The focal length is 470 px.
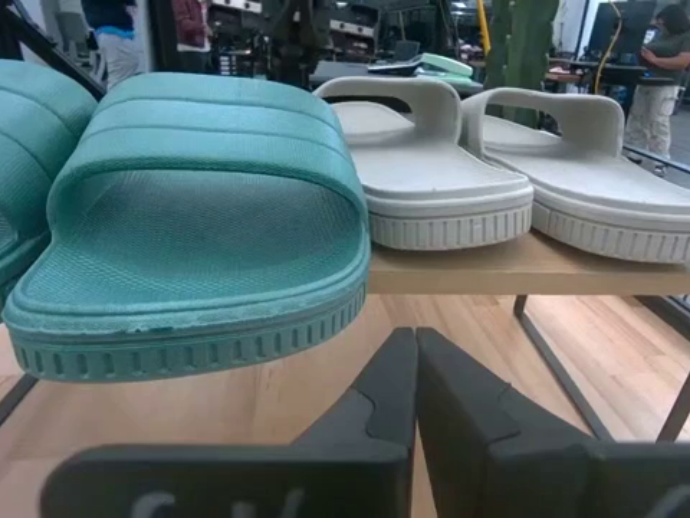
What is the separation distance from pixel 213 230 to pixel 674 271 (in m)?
0.195

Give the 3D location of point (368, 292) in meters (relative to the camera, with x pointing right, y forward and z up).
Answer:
(0.010, 0.196, -0.014)

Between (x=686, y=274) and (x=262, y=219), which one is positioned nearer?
(x=262, y=219)

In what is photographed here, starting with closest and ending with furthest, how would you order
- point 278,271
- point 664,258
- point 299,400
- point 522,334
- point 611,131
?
point 278,271, point 664,258, point 611,131, point 299,400, point 522,334

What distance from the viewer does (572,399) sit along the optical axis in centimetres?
32.8

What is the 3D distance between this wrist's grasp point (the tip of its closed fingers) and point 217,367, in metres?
0.047

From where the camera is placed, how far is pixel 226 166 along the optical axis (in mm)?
141

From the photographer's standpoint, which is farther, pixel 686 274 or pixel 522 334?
pixel 522 334

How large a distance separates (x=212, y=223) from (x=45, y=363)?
0.067 metres

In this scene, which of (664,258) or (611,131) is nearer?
(664,258)

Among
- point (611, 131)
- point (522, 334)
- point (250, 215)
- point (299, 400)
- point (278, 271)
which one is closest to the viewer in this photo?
point (278, 271)

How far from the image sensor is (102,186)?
0.153 metres

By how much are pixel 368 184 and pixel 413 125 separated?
14.9 centimetres

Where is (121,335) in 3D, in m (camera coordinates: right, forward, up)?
(-0.045, 0.097, -0.016)

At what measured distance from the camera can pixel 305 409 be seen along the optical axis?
1.027 feet

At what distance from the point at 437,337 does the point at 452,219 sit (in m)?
0.091

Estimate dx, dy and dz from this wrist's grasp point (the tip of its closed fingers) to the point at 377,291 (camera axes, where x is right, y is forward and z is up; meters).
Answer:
(-0.004, 0.088, 0.005)

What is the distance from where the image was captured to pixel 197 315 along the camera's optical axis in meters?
0.103

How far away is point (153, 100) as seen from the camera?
6.79 inches

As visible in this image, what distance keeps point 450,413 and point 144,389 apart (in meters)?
0.303

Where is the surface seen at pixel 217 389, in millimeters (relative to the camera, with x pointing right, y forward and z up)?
(-88, 328, -90)

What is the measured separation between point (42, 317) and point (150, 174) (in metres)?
0.081

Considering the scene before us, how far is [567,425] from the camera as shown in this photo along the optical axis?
0.061 meters

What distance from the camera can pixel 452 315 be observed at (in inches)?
16.58

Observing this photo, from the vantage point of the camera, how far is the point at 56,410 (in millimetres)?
307

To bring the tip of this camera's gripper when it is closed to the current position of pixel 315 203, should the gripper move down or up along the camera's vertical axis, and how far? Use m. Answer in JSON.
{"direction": "up", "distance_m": 0.038}

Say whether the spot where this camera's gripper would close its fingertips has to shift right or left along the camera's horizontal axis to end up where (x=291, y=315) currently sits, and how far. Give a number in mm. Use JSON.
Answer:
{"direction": "left", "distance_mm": 31}
